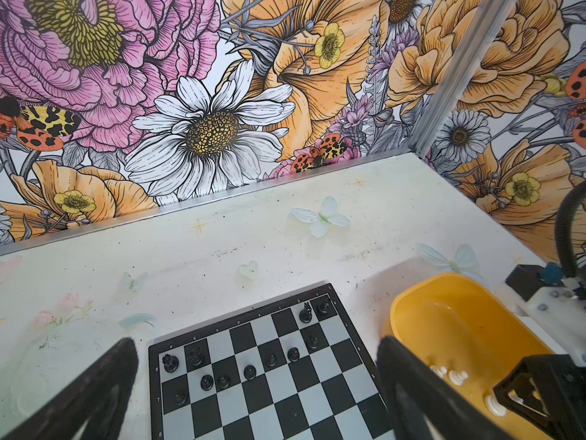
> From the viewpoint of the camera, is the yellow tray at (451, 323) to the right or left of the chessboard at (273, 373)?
right
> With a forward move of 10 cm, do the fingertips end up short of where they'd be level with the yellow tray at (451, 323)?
yes
